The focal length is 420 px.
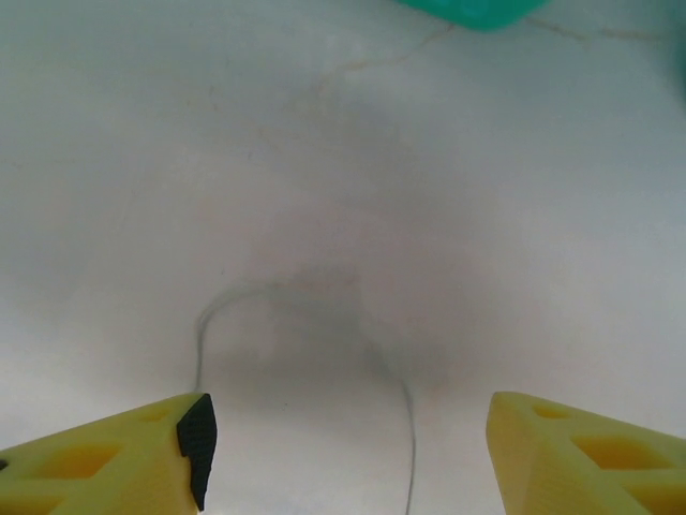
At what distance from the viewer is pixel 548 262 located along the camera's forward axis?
13.9 cm

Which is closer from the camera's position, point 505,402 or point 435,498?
point 505,402

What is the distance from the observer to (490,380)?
0.13 meters

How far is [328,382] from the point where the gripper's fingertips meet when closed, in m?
0.04

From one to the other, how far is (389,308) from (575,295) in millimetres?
62

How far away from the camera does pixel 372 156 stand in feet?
0.45

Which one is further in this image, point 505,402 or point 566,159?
point 566,159

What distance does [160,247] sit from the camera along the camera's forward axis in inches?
5.12

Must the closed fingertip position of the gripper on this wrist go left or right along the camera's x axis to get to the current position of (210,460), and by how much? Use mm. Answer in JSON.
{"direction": "left", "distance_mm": 31}

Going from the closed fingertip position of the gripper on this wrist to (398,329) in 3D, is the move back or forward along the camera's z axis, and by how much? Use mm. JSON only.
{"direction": "forward", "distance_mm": 40}

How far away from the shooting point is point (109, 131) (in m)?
0.13

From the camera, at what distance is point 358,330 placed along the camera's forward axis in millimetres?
132

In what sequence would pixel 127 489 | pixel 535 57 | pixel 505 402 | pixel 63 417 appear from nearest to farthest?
1. pixel 127 489
2. pixel 505 402
3. pixel 63 417
4. pixel 535 57

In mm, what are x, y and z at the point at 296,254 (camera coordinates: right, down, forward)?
(-15, -1, 133)

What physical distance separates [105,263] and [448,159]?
114 millimetres

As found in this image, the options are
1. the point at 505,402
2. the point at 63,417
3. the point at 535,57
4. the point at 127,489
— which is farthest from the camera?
the point at 535,57

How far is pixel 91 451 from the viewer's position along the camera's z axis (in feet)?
0.24

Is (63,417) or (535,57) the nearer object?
(63,417)

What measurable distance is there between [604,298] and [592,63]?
0.08 m

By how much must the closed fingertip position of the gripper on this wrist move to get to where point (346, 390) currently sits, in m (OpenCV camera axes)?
(-0.001, 0.006, 0.037)

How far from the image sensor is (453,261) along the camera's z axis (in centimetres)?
13.6

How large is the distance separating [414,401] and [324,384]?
2.9 cm

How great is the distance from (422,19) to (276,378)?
12.8 cm

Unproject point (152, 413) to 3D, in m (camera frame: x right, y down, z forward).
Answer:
(-0.037, 0.030, 0.081)

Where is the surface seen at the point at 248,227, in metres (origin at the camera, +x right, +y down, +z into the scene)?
(-0.030, -0.009, 0.133)

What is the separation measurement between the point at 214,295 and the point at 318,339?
0.04 metres

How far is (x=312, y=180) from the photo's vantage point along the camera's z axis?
13.5 centimetres
